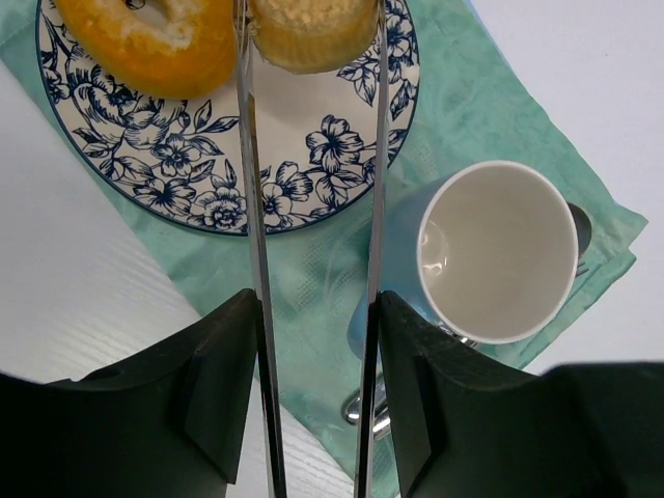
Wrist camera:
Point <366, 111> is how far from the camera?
26.2 centimetres.
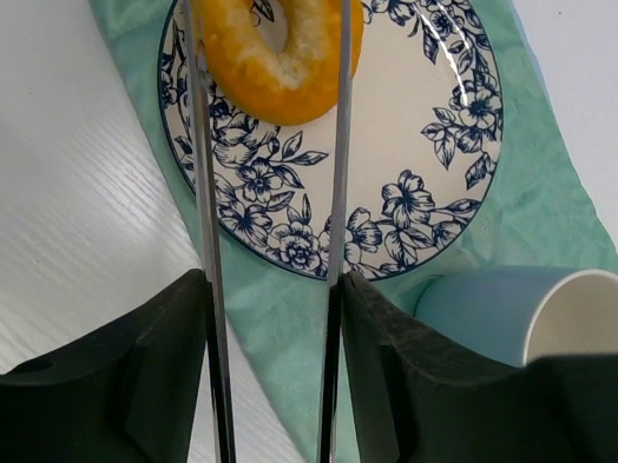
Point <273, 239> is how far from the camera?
25.4 centimetres.
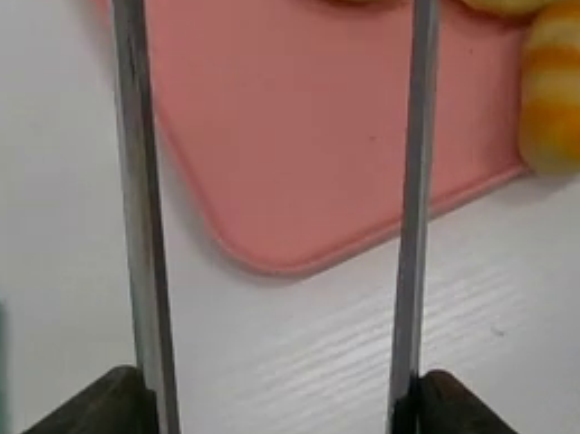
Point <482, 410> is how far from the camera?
11.4 centimetres.
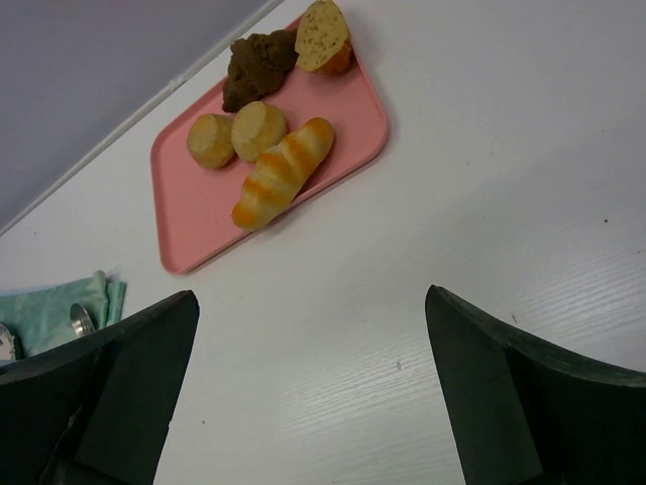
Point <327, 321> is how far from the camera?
34.7 centimetres.
